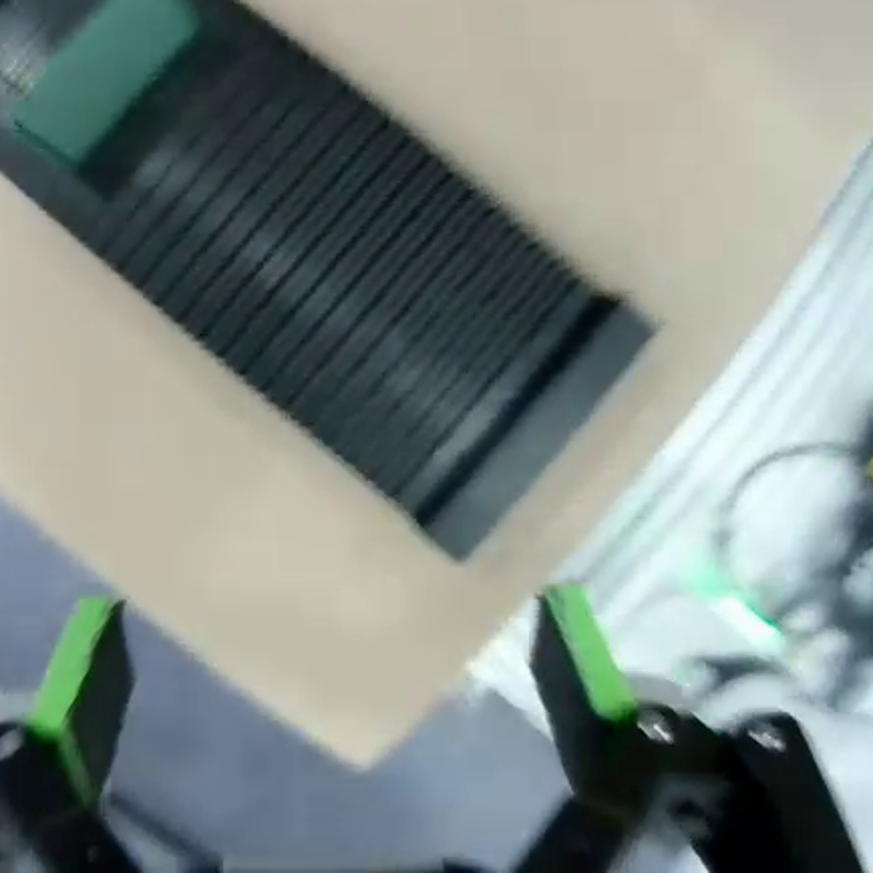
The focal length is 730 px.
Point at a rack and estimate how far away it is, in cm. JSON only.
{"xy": [336, 292], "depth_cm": 40.8}
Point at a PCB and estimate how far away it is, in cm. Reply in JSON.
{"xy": [105, 59], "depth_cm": 35.5}
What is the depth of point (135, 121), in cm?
40.3
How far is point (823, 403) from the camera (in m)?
0.579
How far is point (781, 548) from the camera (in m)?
0.587
